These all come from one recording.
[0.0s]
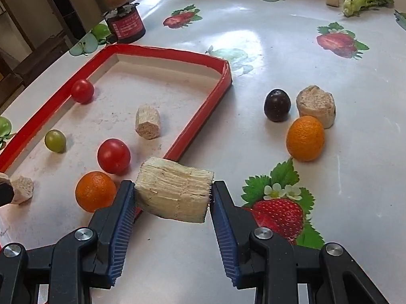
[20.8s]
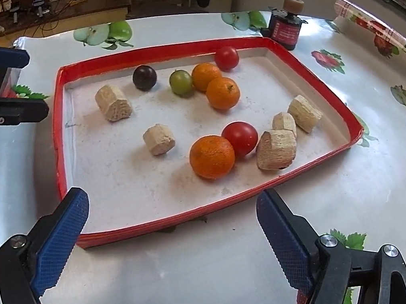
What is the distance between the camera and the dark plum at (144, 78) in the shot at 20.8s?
27.0 centimeters

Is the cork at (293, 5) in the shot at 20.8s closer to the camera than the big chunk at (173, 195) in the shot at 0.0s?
no

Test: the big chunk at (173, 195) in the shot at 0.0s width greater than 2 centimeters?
yes

